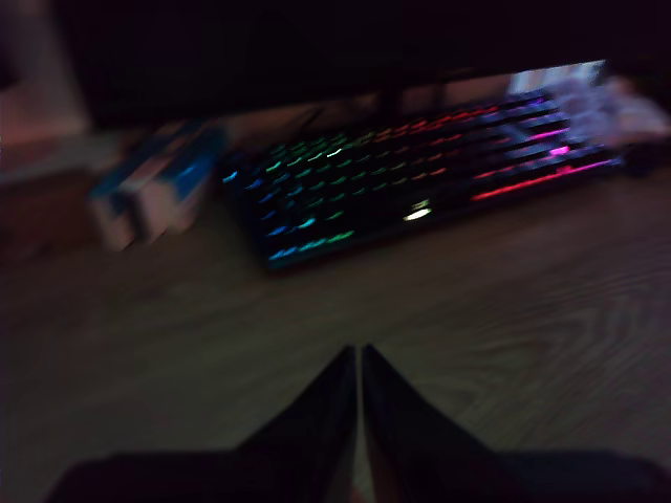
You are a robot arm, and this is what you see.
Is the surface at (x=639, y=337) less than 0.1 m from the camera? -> no
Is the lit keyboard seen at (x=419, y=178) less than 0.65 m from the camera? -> yes
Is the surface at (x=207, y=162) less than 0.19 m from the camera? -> no
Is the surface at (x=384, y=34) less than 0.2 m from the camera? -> no
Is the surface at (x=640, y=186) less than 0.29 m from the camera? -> no
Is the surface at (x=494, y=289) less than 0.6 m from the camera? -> yes
